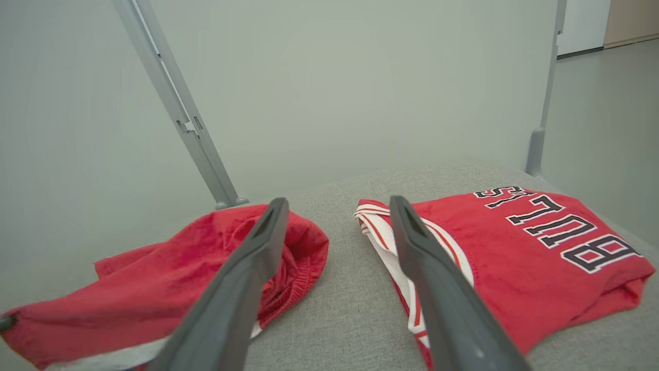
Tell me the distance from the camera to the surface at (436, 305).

6.8 cm

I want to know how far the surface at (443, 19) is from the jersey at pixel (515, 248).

61.4 cm

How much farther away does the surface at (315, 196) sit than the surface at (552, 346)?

26.8 cm

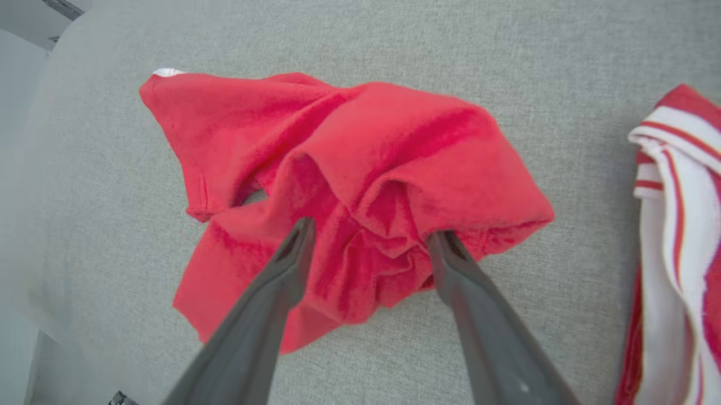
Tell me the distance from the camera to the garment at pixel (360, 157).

9.8 cm

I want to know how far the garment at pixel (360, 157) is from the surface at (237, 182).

12.8 cm

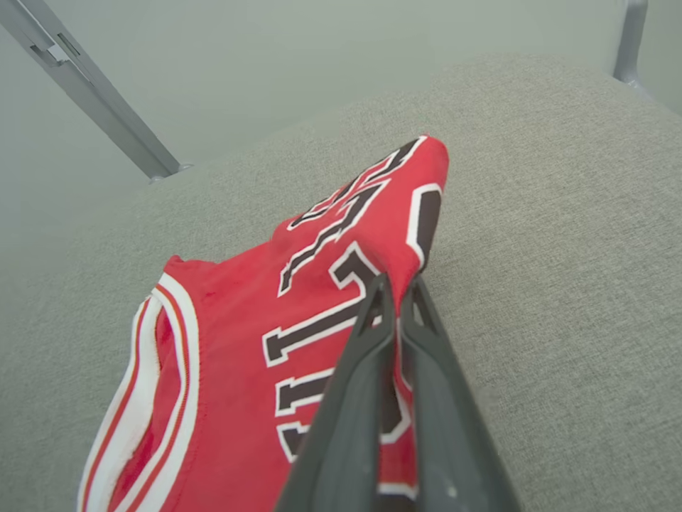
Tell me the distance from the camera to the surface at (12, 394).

27.6 cm

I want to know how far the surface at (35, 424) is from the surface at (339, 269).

26.3 cm

